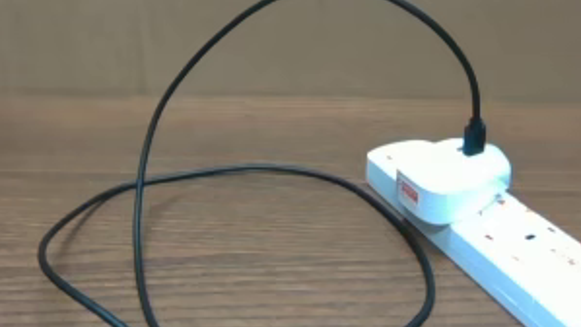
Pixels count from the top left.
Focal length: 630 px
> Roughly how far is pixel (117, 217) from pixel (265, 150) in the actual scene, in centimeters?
Approx. 14.1 centimeters
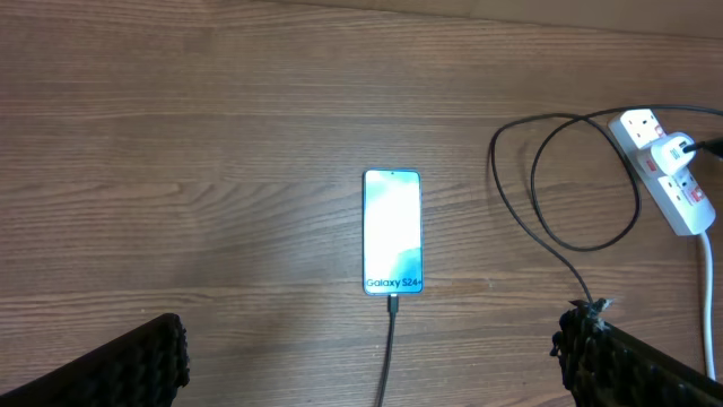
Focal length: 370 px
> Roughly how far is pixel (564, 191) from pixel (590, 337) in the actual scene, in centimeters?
Approx. 51.0 centimeters
